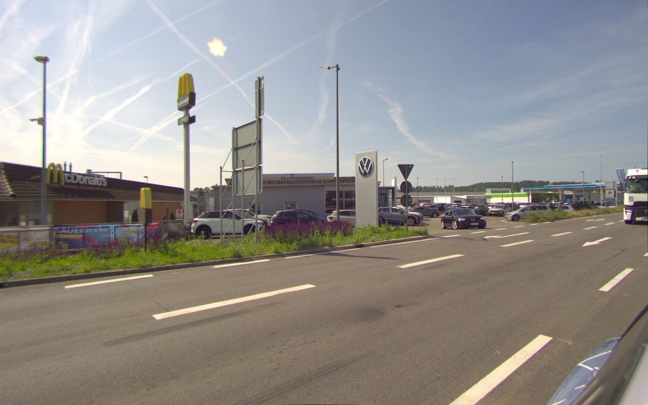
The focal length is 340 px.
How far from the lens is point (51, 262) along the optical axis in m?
8.15

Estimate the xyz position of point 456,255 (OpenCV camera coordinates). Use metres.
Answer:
(3.92, 1.58, 9.64)

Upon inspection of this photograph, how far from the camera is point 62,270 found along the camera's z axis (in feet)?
24.1

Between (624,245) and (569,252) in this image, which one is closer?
(569,252)

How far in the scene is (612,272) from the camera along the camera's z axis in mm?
7045

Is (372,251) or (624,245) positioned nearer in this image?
(372,251)

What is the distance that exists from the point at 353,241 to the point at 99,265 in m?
7.59

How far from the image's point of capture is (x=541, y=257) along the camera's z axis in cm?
917

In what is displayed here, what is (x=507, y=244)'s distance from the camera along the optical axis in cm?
1203

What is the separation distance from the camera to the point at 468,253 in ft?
32.8

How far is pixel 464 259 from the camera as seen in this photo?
29.1 ft

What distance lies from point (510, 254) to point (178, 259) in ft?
30.1

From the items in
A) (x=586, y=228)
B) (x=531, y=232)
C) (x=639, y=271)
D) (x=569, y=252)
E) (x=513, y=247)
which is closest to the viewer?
(x=639, y=271)

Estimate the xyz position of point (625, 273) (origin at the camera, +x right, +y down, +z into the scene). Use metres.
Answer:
(6.40, 1.50, 7.01)

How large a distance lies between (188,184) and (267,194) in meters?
8.32

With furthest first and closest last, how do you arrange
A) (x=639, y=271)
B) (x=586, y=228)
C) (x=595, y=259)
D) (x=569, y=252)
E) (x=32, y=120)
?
1. (x=586, y=228)
2. (x=32, y=120)
3. (x=569, y=252)
4. (x=595, y=259)
5. (x=639, y=271)

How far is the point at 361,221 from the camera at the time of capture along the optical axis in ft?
55.0

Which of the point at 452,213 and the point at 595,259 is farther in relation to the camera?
the point at 452,213

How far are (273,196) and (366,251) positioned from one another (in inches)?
762

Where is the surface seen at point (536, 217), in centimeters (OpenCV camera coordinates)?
(1736, 148, 2686)

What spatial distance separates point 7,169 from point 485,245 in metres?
22.7

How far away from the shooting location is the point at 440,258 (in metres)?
9.20

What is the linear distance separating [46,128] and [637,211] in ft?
115
